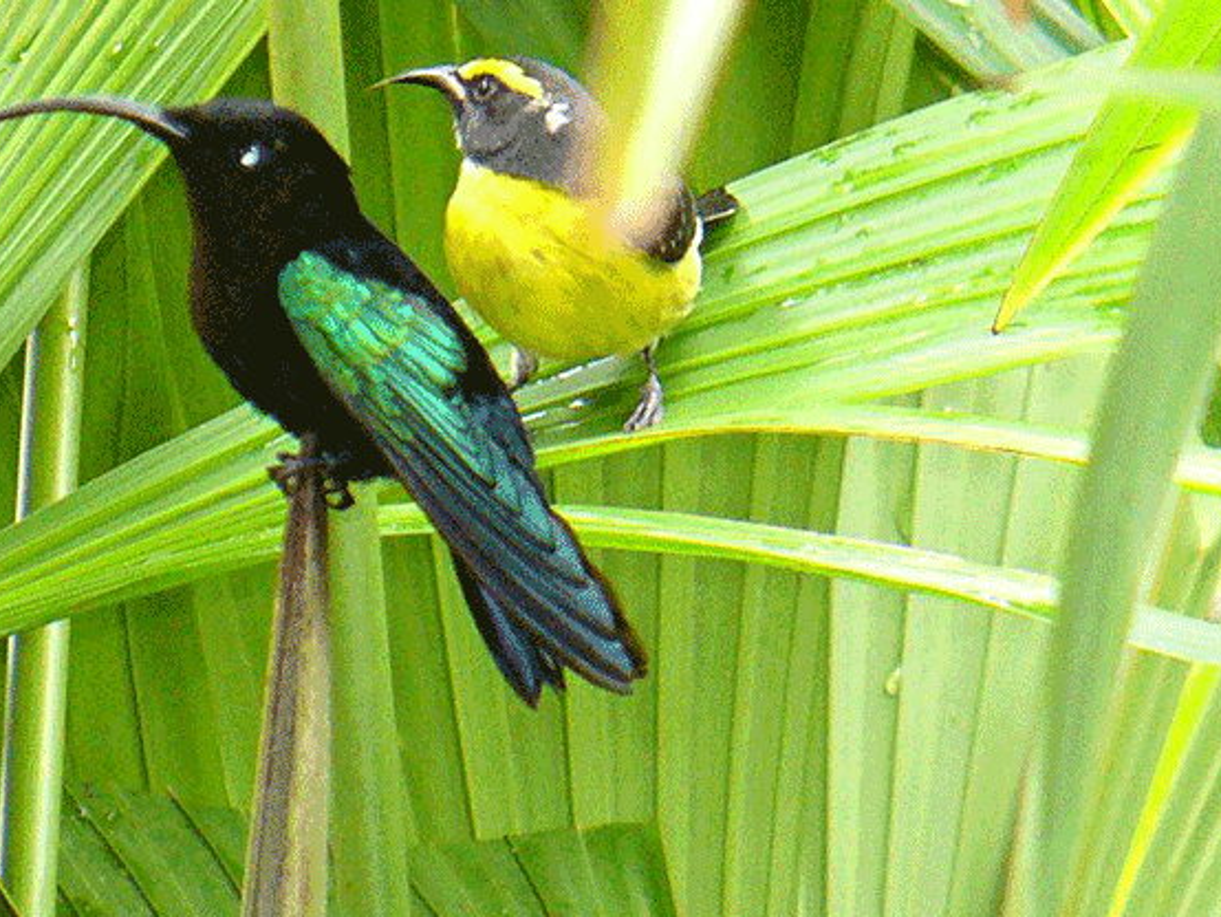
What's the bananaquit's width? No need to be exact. 4 centimeters
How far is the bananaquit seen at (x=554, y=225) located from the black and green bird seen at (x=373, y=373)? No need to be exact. 9 centimeters
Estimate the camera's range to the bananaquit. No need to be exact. 45 centimeters
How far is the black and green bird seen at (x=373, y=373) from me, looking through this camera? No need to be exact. 37 centimeters
